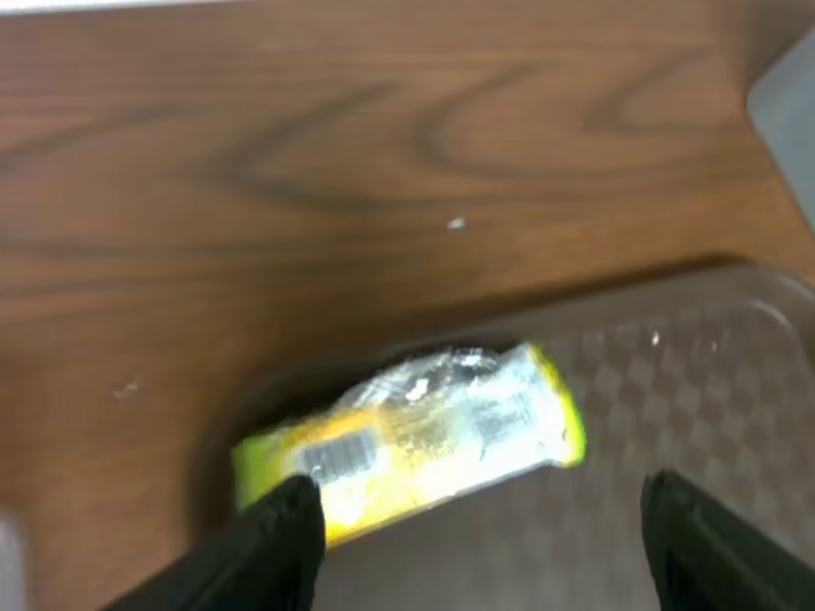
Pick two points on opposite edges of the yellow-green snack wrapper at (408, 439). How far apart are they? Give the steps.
True size ≈ 13.4 cm
Edge pixels: (236, 498), (566, 387)
Apparent size = √((566 - 236)² + (498 - 387)²) = 348 px
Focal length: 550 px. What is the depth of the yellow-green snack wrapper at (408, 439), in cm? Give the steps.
Distance = focal length · true size / apparent size = 550 · 13.4 / 348 = 21.2 cm
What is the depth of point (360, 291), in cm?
24.3
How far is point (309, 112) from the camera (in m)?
0.27
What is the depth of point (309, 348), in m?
0.23
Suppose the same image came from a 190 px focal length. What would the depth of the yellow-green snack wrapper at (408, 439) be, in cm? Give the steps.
Distance = focal length · true size / apparent size = 190 · 13.4 / 348 = 7.3 cm
